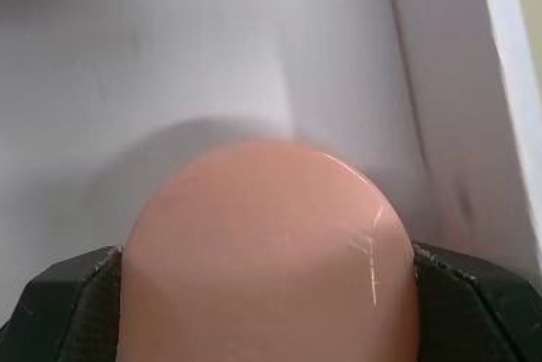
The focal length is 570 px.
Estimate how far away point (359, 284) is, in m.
0.087
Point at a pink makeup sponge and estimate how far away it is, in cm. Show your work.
Position in the image: (268, 308)
Edges: (122, 309), (416, 309)
Size in the image = 416 - 122 = 294 px
Real size ≈ 4.6 cm
Distance from the camera = focal length * real size / size in the image = 570 * 4.6 / 294 = 8.9 cm
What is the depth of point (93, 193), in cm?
11.2
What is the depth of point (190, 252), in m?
0.088
